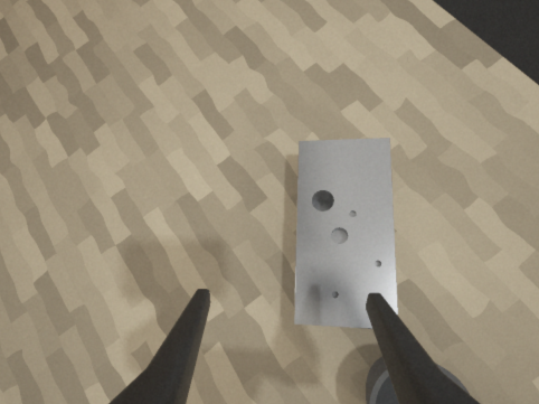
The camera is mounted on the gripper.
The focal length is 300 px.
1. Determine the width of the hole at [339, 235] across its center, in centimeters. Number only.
1.2
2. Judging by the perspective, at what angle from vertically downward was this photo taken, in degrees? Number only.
19
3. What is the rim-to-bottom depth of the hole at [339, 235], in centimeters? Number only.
0.9
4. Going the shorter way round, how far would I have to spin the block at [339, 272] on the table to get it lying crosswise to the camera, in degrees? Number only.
87
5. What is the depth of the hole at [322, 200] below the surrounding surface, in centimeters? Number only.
2.5
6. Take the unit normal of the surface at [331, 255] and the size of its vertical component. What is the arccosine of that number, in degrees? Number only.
0
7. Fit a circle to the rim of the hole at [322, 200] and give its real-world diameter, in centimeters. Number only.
1.6
